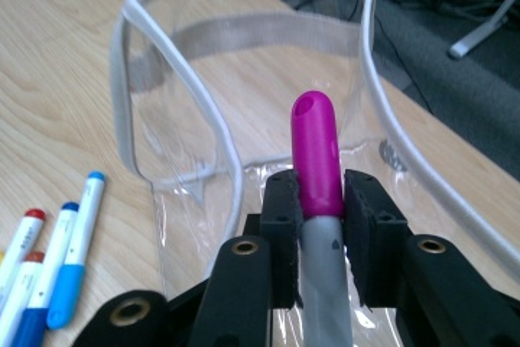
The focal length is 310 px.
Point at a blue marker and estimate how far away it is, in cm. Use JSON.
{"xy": [68, 285], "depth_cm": 24.7}
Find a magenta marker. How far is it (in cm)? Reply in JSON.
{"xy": [325, 216], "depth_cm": 9.4}
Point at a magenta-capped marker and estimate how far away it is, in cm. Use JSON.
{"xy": [312, 116], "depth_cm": 11.3}
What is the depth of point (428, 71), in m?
1.392
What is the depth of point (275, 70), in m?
0.408
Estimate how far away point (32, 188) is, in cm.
29.4
